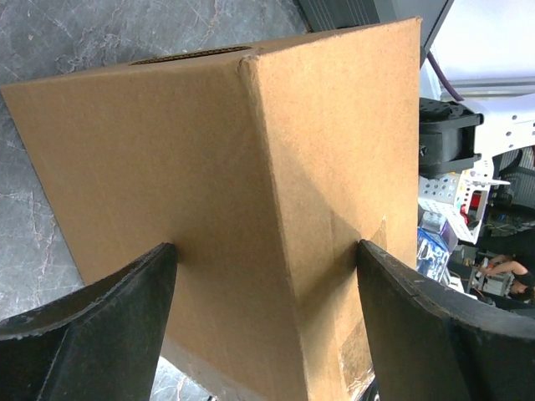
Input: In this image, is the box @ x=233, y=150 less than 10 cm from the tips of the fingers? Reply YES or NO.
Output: YES
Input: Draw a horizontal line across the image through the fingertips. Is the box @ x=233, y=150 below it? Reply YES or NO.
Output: NO
